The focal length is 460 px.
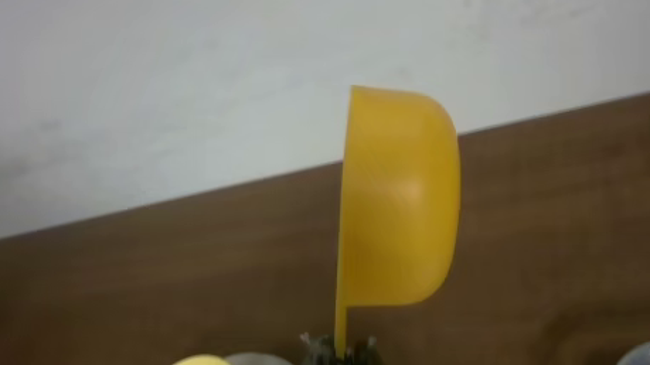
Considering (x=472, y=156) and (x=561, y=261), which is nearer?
(x=561, y=261)

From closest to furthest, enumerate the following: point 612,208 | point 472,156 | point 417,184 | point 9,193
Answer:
point 417,184 → point 612,208 → point 472,156 → point 9,193

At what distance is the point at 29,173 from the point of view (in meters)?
0.696

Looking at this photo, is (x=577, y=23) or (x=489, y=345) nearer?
(x=489, y=345)

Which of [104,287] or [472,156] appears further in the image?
[104,287]

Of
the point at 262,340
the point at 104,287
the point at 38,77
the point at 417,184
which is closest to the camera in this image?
the point at 417,184

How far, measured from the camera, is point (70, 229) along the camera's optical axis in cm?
76.7

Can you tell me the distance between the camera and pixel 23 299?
68.9 centimetres

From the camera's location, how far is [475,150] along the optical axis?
0.503m

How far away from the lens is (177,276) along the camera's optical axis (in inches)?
22.69

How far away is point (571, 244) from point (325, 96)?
0.960 feet

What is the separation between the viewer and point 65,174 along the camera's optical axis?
27.07 inches

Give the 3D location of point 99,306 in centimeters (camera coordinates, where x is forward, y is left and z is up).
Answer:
(60.3, 28.9, -16.0)

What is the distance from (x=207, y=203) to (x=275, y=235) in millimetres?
151

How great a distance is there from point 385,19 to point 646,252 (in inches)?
12.00

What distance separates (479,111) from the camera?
0.502 metres

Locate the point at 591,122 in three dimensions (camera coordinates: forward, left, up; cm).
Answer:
(46.0, -27.6, 6.2)

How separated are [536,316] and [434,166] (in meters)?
0.319

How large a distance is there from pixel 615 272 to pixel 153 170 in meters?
0.567

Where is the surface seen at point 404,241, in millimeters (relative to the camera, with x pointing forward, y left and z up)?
(94, -17, -12)

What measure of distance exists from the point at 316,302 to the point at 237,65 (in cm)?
26.5

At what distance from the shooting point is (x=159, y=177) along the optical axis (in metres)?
0.664

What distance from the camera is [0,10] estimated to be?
49.7 cm
